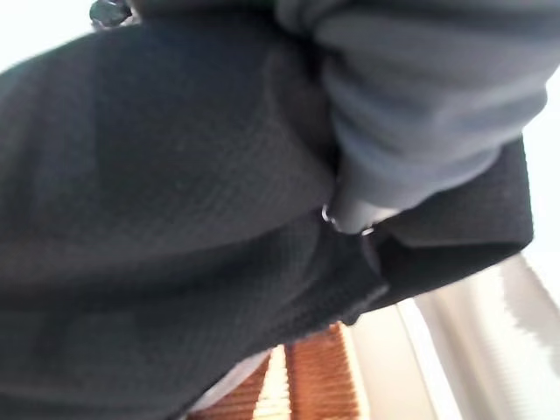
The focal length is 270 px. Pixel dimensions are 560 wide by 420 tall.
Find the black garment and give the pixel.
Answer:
(158, 220)

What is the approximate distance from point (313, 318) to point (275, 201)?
0.193 ft

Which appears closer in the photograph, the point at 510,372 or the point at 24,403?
the point at 24,403

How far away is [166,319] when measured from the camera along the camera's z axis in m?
0.074

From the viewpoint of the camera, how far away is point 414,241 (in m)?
0.114

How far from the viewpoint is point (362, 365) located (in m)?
0.322

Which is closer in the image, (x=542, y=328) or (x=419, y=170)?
(x=419, y=170)

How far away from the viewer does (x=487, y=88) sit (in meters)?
0.054

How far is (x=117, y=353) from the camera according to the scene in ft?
0.231

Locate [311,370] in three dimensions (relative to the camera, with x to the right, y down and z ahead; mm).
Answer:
(31, 182, 341)

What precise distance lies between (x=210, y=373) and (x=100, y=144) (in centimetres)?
6.6

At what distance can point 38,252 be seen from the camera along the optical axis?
0.061 meters

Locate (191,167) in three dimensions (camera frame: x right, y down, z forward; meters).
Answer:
(-0.021, -0.013, 0.061)

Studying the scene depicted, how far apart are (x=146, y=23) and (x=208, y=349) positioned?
0.081 metres

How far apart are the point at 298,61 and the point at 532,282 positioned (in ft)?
1.093

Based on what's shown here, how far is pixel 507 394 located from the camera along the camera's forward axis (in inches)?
10.16

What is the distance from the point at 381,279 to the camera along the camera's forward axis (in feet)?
0.369
